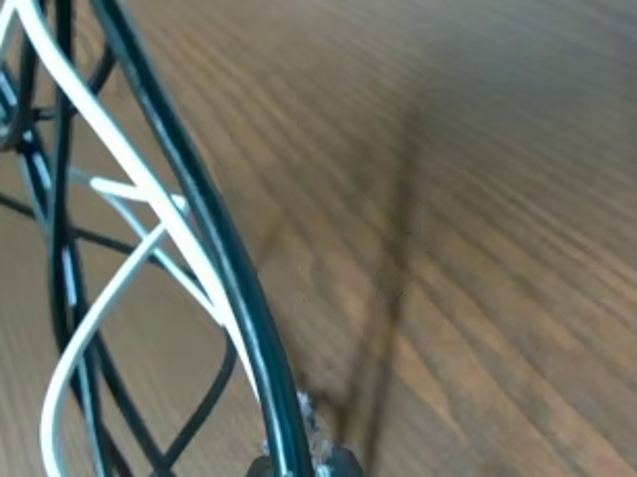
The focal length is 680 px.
From the camera's point of view, is the spot at (133, 3) more than 50 inches away?
Answer: No.
How far off is the spot at (389, 438) from whoever took this picture in inches?
Answer: 9 inches.
Give the depth of the spot at (308, 173) relative to the camera. Answer in inches.
Answer: 14 inches.
